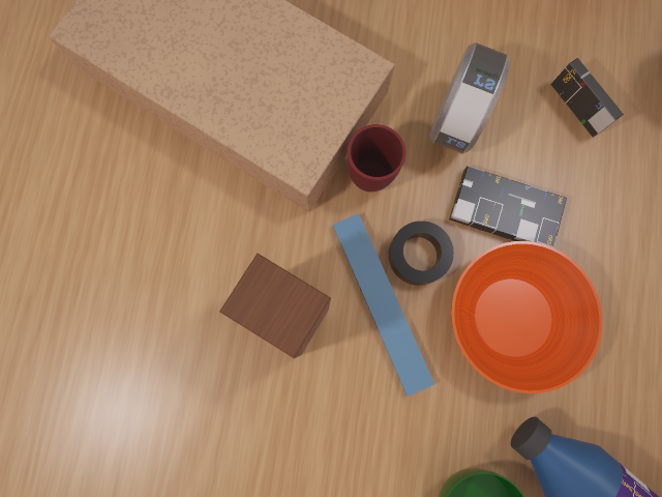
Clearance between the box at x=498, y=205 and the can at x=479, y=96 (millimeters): 13
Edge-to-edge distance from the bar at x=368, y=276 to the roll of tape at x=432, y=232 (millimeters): 8
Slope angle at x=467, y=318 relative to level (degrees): 50
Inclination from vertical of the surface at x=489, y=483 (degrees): 89
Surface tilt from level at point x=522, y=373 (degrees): 50
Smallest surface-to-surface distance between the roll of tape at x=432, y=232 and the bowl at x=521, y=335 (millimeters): 16
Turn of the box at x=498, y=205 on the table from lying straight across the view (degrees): 18
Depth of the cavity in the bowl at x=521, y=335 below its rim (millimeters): 31
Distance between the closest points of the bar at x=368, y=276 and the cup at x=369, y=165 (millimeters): 20
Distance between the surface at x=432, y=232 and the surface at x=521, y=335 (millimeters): 115
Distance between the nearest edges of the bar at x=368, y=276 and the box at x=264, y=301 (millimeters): 32
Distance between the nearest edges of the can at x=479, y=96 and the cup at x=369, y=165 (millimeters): 30
